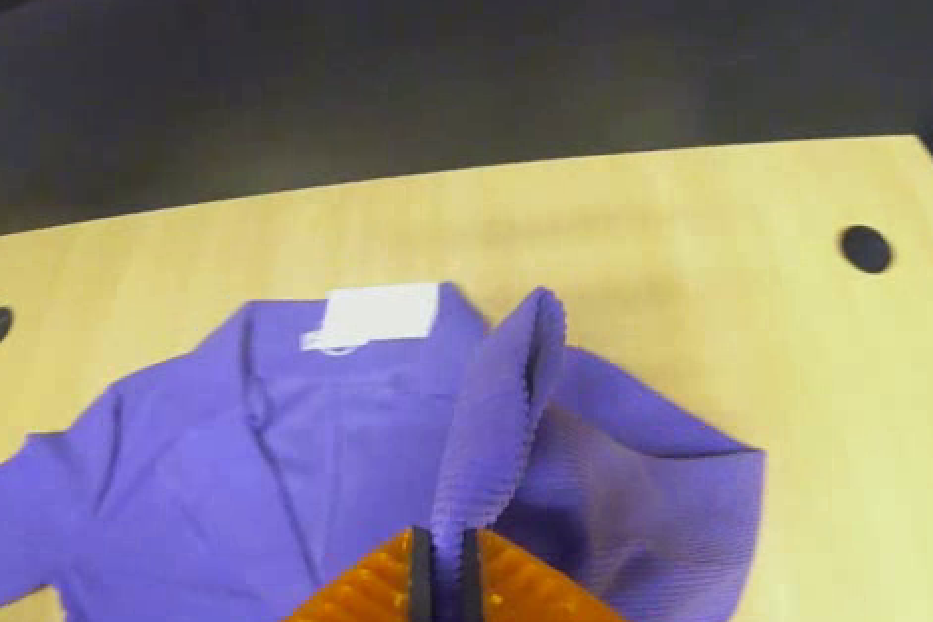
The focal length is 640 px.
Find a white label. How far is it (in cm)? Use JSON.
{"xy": [373, 311], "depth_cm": 50.6}
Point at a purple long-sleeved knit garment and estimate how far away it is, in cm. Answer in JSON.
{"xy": [260, 490], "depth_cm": 42.0}
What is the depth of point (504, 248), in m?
0.533
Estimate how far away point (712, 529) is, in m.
0.336
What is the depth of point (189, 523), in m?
0.405
